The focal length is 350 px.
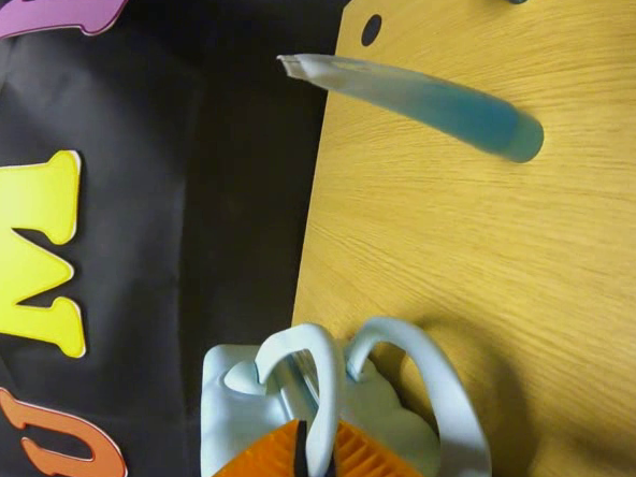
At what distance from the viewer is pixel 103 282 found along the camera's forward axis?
1.356 ft

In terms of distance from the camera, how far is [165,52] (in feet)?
1.256

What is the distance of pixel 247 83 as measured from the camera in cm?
42.9

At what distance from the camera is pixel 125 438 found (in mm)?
444

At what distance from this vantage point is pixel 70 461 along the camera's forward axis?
16.36 inches

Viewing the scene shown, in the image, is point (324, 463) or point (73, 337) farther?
point (73, 337)

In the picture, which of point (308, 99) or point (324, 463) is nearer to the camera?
point (324, 463)

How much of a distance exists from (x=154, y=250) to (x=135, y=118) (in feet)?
0.695

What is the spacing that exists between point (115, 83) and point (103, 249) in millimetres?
271

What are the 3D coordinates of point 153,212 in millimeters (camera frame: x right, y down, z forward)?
(-221, -45, 421)

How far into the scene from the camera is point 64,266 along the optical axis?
1.289ft

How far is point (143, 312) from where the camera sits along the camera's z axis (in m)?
0.435

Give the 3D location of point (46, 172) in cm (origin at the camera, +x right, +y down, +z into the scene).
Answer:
(-38.3, -12.1, 36.3)

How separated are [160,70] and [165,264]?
1.036 feet

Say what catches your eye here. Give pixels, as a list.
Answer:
- small pale blue suitcase (234, 404)
- wooden table (600, 259)

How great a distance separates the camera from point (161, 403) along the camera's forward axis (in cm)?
45.8

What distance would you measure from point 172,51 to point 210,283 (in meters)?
0.391

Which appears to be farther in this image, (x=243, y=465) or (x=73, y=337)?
(x=73, y=337)
